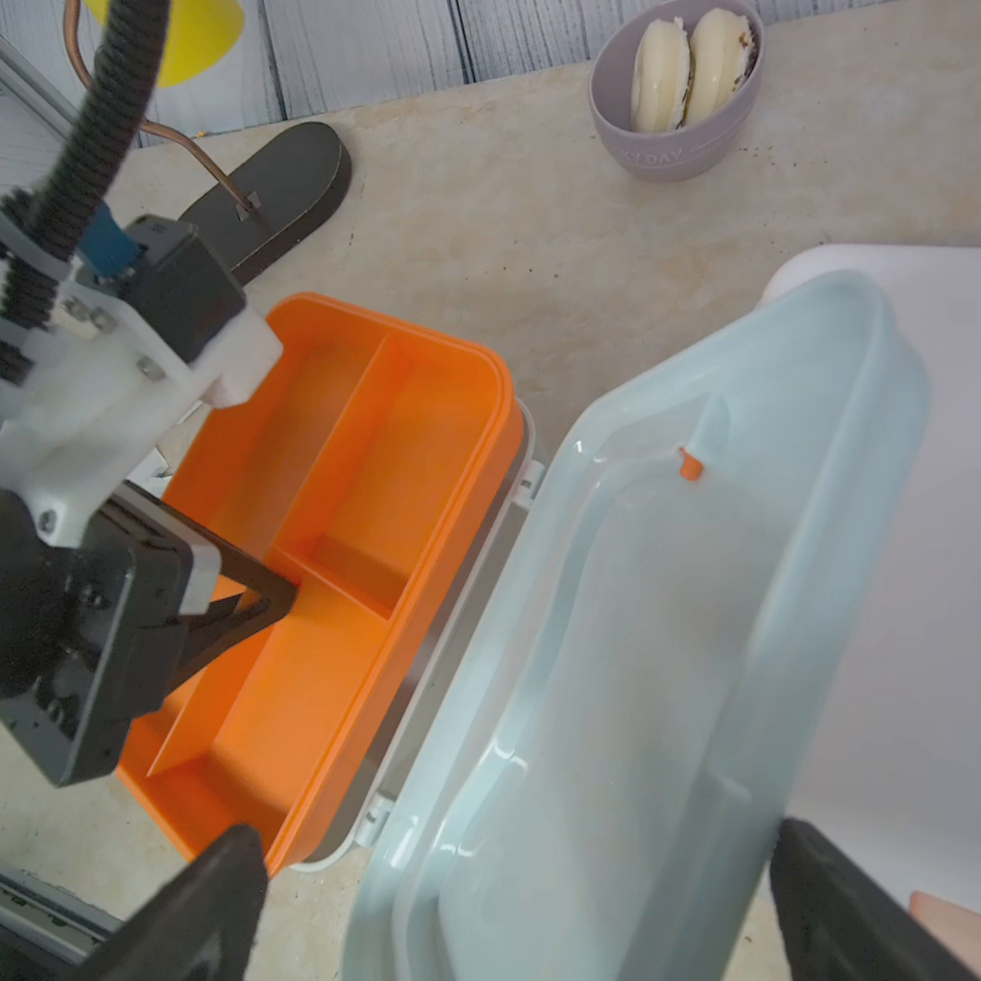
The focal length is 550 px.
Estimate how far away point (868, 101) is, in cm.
37.7
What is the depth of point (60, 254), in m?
0.13
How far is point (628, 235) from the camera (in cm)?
41.0
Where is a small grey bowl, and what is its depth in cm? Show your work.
Location: (674, 154)
Endpoints: (589, 91), (758, 91)
Apparent size = 758 - 589 = 169 px
Physical size ≈ 11.1 cm
Depth = focal length × physical size / apparent size = 550 × 11.1 / 169 = 36.1 cm
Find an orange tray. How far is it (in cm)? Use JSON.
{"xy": [347, 475], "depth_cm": 26.4}
